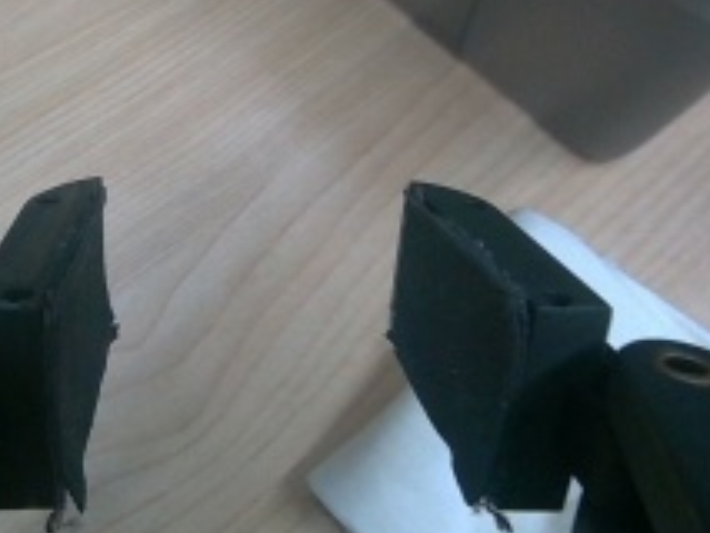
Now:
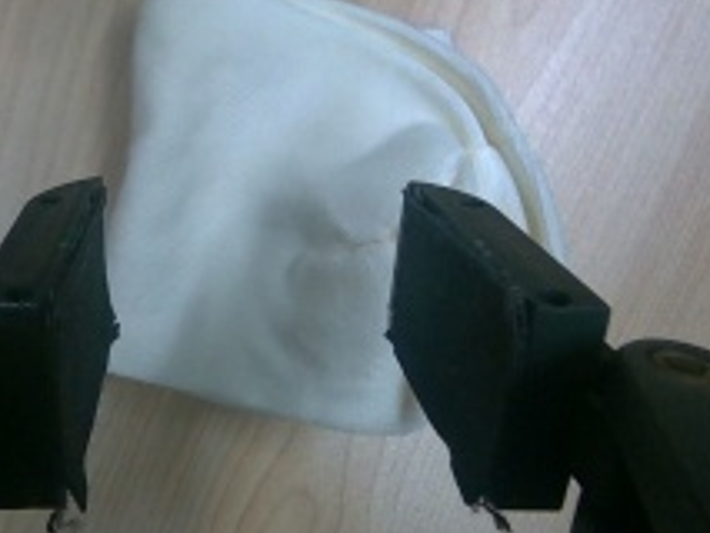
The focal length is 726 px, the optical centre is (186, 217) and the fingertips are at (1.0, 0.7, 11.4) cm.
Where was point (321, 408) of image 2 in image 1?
out of view
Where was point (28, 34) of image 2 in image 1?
[365, 225]
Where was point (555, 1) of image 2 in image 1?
out of view
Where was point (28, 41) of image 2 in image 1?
[363, 230]
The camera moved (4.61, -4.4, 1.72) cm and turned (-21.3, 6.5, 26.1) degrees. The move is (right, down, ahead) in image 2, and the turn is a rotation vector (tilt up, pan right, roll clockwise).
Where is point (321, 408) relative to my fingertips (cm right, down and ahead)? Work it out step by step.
In image 1: out of view, so can't triangulate
Depth ~ 14.9 cm
Right of the camera = (x - centre x) * depth / focal length = (321 - 186) * 14.9 / 726 = 2.8 cm
Down from the camera = (y - centre y) * depth / focal length = (408 - 217) * 14.9 / 726 = 3.9 cm
From the fingertips = (right, down, depth) - fingertips = (2.8, 3.9, 14.9) - (1.0, 0.7, 11.4) = (1.8, 3.2, 3.5) cm
Between the fingers? no
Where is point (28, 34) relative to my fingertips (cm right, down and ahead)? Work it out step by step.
In image 1: (365, 225)
Lens distortion: small
With the camera's turn undone = (365, 225) rotated by (21.3, -6.5, -26.1) degrees = (214, -113)
Shift in x = 214 - 28 = 186 px
Pixels from centre = 214 - 186 = 28 px
Depth = (focal length * move right - pixels from centre * move ahead) / shift = (726 * 4.61 - 28 * 1.72) / 186 = (3346.86 - 48.16) / 186 = 3298.7 / 186 = 17.7 cm
Right of the camera = (x - centre x) * depth / focal length = (28 - 186) * 17.7 / 726 = -3.9 cm
Down from the camera = (y - centre y) * depth / focal length = (34 - 217) * 17.7 / 726 = -4.5 cm
From the fingertips = (right, down, depth) - fingertips = (-3.9, -4.5, 17.7) - (1.0, 0.7, 11.4) = (-4.9, -5.2, 6.3) cm
Between the fingers? no
